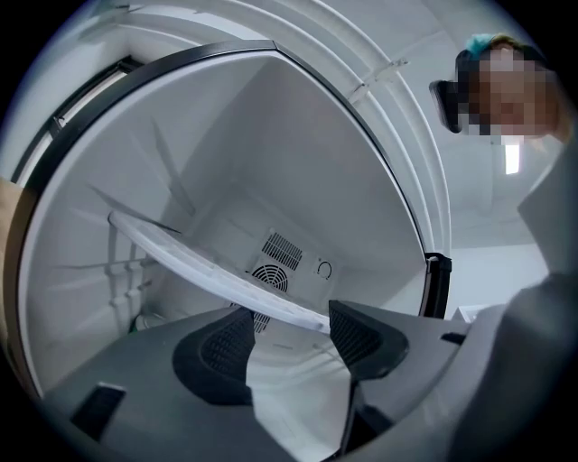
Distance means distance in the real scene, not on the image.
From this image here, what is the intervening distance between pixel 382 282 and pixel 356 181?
22.6 centimetres

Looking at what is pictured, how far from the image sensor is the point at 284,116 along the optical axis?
10.0 cm

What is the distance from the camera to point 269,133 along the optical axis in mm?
119

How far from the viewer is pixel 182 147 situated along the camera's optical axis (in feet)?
0.218

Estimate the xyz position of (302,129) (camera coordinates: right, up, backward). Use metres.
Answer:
(0.012, 0.094, -0.107)

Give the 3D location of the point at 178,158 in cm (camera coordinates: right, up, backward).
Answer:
(-7.5, 5.0, -7.0)

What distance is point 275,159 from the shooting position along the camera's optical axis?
0.491 feet

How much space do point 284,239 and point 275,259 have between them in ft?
0.145

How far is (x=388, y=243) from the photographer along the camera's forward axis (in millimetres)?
186

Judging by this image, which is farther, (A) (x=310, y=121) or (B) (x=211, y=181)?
(B) (x=211, y=181)

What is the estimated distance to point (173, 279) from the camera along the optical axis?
0.167 m

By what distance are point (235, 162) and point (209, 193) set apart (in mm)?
58

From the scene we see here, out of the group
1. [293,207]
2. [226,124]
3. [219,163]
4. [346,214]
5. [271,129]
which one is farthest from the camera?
[293,207]

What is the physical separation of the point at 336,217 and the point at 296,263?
13.5cm

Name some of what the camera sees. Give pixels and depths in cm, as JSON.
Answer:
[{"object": "fan grille", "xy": [270, 271], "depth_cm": 24.5}]

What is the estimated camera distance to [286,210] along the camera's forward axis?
0.248 metres

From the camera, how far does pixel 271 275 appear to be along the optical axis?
244 mm

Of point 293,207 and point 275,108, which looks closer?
point 275,108
